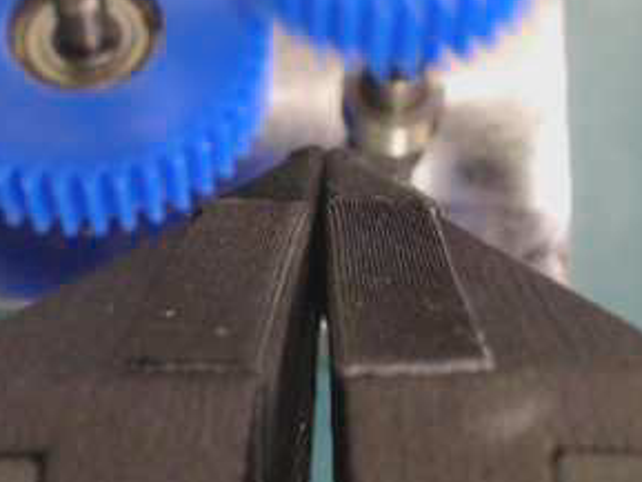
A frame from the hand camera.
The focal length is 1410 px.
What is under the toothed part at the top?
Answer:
A metal shaft is under the blue gear at the top.
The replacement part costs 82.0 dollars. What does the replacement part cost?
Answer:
82.0 dollars
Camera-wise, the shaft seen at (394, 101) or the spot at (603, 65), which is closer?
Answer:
The shaft seen at (394, 101)
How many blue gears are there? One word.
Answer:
Two
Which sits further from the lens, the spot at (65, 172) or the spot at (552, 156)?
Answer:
The spot at (552, 156)
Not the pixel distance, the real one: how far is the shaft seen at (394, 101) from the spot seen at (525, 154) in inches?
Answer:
~1.9 inches
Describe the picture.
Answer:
Two dark gripper fingers nearly meet at their tips in front of blue toothed gears and metal shafts.
